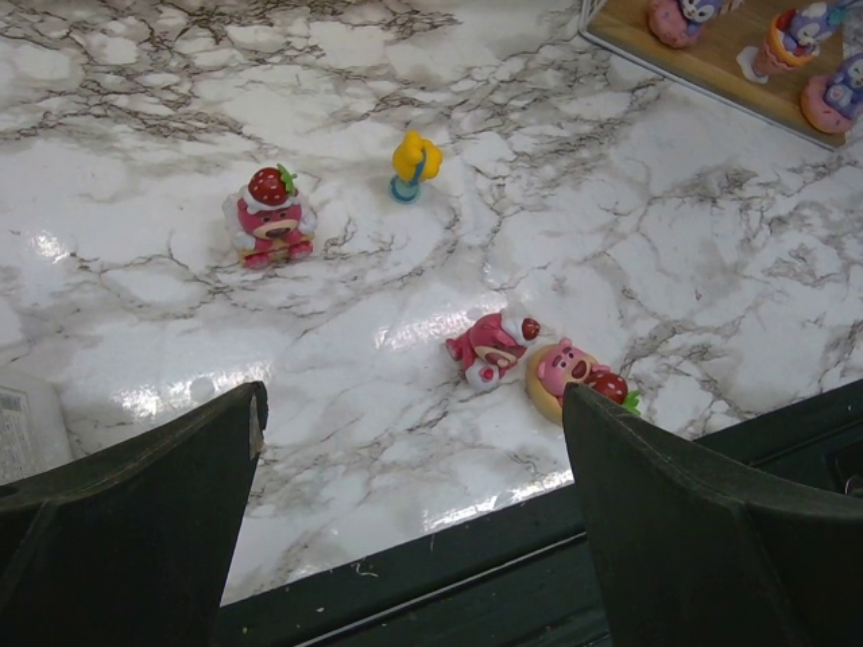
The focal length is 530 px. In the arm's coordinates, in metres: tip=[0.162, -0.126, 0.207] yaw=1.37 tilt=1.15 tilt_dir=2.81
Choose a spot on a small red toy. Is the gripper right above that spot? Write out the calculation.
Small red toy: pixel (495, 343)
Where the gripper would land: (337, 437)
Gap right in the image ≈ 0.088 m
Gap up in the image ≈ 0.056 m
Image right, in the arm's axes = (cos(yaw), sin(yaw)) = (cos(1.37), sin(1.37)) = (0.199, 0.980)
Image up, in the arm's axes = (-sin(yaw), cos(yaw)) = (-0.980, 0.199)
Move = gap right * image right + gap up * image up = 0.088 * (0.199, 0.980) + 0.056 * (-0.980, 0.199) = (-0.037, 0.097) m
Target = tip + move = (0.162, -0.126) + (-0.037, 0.097) = (0.125, -0.029) m
Length of the move = sqrt((-0.037)^2 + 0.097^2) = 0.104 m
Lined up (within 0.02 m)? 0.104 >= 0.02, so no
